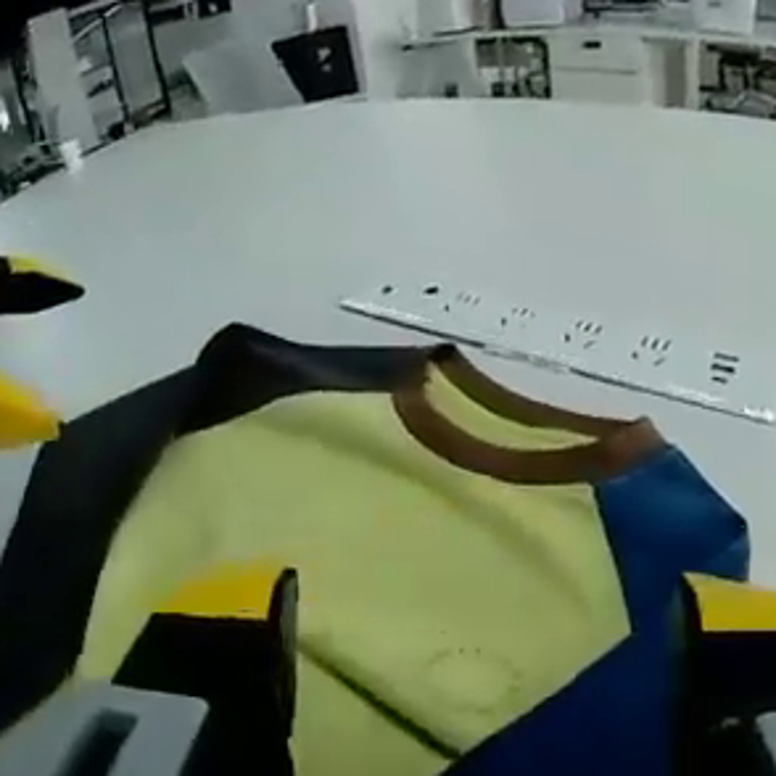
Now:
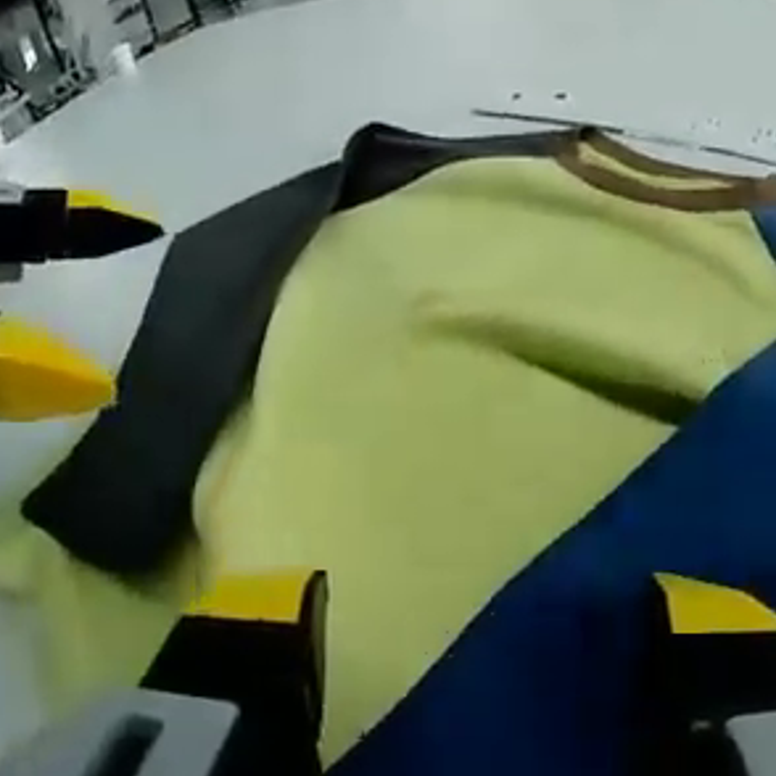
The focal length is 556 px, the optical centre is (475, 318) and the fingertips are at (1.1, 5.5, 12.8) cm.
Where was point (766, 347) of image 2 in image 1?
[579, 674]
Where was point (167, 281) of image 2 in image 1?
[31, 494]
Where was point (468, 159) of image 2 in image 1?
[305, 391]
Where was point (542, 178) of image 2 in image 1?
[373, 424]
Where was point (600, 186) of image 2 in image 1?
[430, 443]
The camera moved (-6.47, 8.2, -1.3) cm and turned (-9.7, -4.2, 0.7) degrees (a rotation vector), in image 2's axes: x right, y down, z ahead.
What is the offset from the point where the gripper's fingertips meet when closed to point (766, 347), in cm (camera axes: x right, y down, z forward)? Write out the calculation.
In image 1: (579, 674)
Lens distortion: too large to triangulate
Estimated depth ≈ 17.2 cm
Right of the camera ≈ 10.0 cm
Down from the camera ≈ 1.0 cm
From the fingertips = (right, down, depth) − fingertips = (10.0, 1.0, 17.2) − (1.1, 5.5, 12.8) = (8.9, -4.5, 4.4) cm
Between the fingers? no
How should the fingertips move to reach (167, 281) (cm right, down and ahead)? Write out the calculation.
In image 1: (31, 494)
Lens distortion: too large to triangulate
Estimated depth ≈ 29.1 cm
Right of the camera ≈ -18.1 cm
Down from the camera ≈ -2.2 cm
From the fingertips = (right, down, depth) − fingertips = (-18.1, -2.2, 29.1) − (1.1, 5.5, 12.8) = (-19.2, -7.7, 16.3) cm
Between the fingers? no
